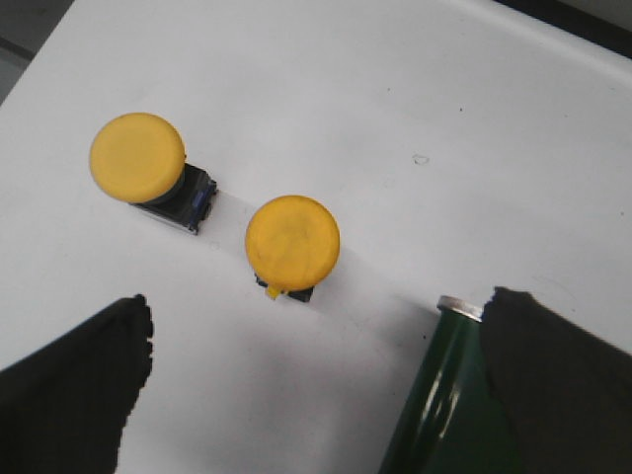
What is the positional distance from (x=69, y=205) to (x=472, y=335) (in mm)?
218

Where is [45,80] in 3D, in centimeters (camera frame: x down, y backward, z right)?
(-7.9, -28.8, -16.0)

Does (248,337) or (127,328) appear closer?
(127,328)

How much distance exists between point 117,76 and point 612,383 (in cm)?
29.2

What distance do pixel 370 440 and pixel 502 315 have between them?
16.7cm

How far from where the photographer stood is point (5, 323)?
0.25 metres

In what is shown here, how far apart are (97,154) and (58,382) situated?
0.14 metres

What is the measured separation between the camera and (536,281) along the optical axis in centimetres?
26.4

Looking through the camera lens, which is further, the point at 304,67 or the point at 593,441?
the point at 304,67

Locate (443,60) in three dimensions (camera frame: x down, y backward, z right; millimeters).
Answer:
(-94, -295, 77)

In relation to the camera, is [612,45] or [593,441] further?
[612,45]

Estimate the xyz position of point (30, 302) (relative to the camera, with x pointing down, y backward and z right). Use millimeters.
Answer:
(46, -255, -150)

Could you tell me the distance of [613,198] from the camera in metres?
0.28

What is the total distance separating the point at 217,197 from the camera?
0.27 meters

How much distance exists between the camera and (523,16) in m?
0.30

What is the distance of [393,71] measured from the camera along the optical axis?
293mm

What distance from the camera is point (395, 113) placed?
11.26 inches

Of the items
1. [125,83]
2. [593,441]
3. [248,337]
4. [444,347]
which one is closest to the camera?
[593,441]

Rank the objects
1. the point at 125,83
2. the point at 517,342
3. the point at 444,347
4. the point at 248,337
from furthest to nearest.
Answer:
1. the point at 125,83
2. the point at 248,337
3. the point at 444,347
4. the point at 517,342

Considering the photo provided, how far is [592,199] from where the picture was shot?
0.904 ft

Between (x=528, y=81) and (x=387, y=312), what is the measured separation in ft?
0.54

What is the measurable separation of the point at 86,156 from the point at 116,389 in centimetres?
21.8

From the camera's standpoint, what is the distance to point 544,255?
268 millimetres
